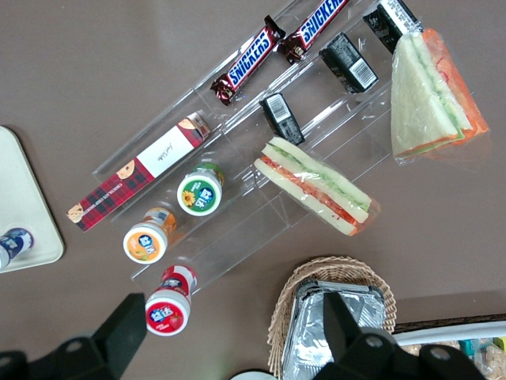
**Point to a sandwich. Answer in JSON.**
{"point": [434, 94]}

